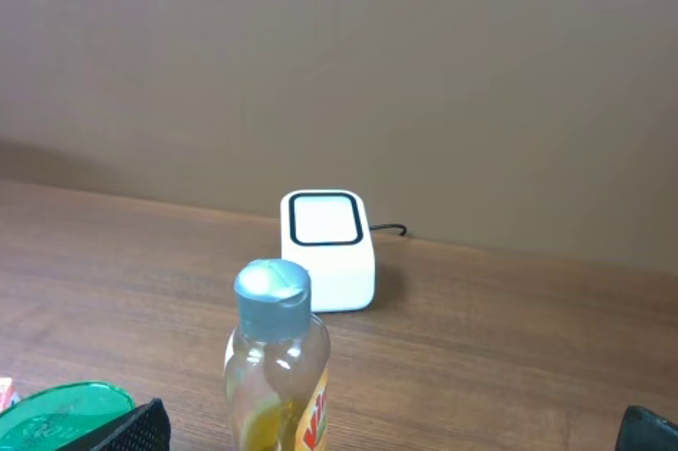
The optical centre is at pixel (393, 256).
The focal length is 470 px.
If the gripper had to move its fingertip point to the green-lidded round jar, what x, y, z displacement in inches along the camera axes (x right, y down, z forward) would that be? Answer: -6.2, 1.6, 5.0
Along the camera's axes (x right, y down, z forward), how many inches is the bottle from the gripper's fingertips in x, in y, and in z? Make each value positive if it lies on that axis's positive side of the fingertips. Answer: -1.8, 0.1, 3.9
